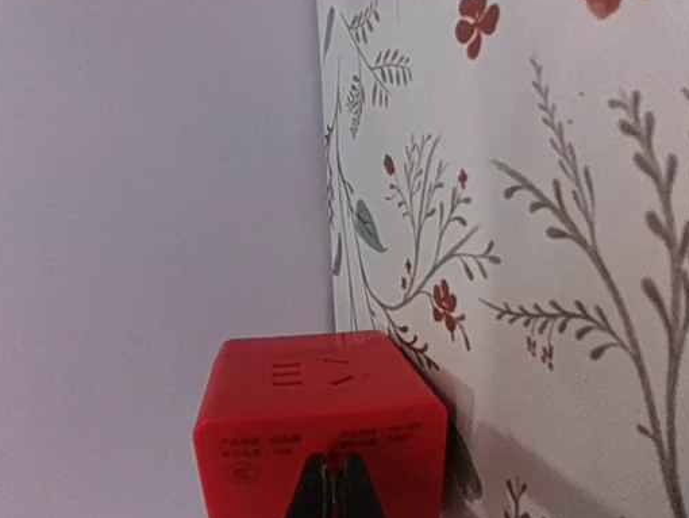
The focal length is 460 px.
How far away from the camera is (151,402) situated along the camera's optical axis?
215 mm

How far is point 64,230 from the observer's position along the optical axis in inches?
7.82

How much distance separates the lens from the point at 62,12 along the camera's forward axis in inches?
7.41

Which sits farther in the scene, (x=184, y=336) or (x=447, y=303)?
(x=184, y=336)

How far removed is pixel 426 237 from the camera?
12.6 cm

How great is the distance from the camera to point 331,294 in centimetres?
23.5

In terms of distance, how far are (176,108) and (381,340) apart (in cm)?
15.1

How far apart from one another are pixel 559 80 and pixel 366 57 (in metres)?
0.102

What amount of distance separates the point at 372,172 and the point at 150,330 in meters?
0.135

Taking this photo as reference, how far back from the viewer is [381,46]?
143mm

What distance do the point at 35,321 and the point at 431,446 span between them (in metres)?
0.200

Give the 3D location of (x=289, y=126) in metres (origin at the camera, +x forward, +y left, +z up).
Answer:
(0.225, 0.028, 0.067)

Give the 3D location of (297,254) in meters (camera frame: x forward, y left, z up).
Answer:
(0.230, 0.023, 0.002)

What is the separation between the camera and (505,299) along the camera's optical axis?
9.2cm

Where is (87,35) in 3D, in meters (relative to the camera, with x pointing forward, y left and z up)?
(0.193, 0.133, 0.114)

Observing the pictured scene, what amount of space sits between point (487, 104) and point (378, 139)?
0.214 ft

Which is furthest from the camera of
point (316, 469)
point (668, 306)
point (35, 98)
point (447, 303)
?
point (35, 98)

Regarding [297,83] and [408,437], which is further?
[297,83]

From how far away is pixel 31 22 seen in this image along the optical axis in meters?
0.184

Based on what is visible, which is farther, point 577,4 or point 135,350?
point 135,350

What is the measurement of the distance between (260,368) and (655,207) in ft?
0.344

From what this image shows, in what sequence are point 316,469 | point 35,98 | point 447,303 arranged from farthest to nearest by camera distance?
1. point 35,98
2. point 447,303
3. point 316,469

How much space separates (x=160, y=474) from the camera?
21.8cm
